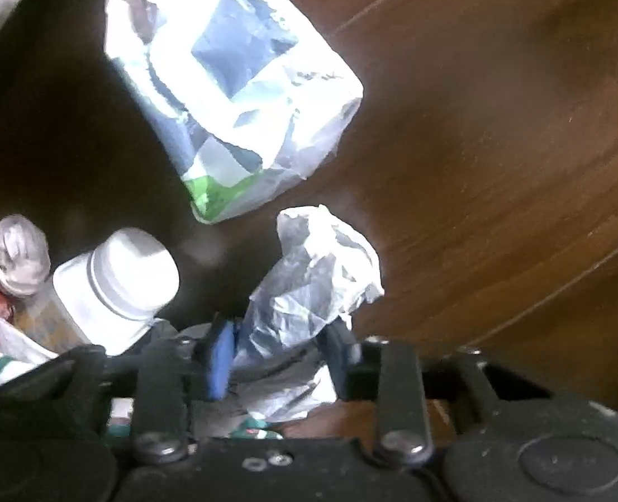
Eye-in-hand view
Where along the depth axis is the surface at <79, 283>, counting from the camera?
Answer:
15.9 centimeters.
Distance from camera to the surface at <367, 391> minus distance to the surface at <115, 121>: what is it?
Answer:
-7.5 centimeters.
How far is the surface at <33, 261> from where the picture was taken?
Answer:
19.7 centimeters.
